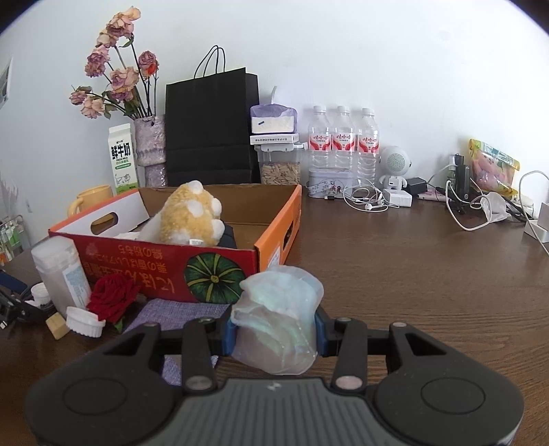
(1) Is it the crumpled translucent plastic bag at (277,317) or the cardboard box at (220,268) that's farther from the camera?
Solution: Of the crumpled translucent plastic bag at (277,317) and the cardboard box at (220,268), the more remote from the camera is the cardboard box.
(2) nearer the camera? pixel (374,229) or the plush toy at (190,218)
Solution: Of pixel (374,229) and the plush toy at (190,218), the shallower in depth is the plush toy at (190,218).
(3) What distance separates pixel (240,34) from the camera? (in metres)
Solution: In camera coordinates, pixel (240,34) has a depth of 0.540 m.
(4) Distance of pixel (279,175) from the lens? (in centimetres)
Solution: Pixel (279,175) is at a depth of 59.7 cm.
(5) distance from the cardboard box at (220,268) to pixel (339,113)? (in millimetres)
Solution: The estimated distance from pixel (339,113) to the cardboard box at (220,268) is 570 mm.
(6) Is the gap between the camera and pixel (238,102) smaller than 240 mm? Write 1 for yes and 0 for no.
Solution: 0
